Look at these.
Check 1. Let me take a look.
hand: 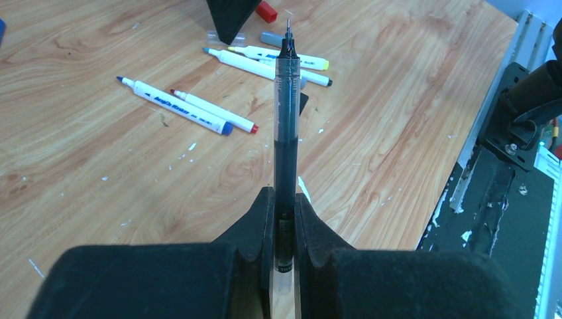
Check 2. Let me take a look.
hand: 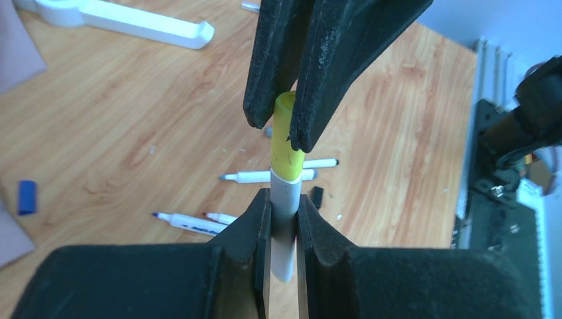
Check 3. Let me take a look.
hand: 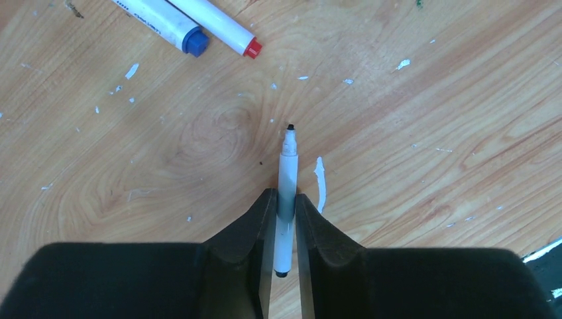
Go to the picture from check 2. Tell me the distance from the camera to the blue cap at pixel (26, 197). About 25.0 cm.
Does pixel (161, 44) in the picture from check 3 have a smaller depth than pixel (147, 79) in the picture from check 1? Yes.
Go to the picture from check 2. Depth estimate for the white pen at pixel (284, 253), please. About 13.2 cm.
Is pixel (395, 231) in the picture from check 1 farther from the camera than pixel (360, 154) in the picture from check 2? No.
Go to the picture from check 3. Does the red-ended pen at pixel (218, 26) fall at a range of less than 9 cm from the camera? No.
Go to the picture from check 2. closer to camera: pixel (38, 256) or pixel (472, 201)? Pixel (38, 256).
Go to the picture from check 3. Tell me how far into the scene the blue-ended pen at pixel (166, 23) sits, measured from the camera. About 11.5 cm.
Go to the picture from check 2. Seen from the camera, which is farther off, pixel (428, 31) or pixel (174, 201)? Pixel (428, 31).
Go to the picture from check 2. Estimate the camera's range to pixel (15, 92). About 30.1 cm.
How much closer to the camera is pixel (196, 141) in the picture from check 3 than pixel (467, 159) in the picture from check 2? 27.7 cm.
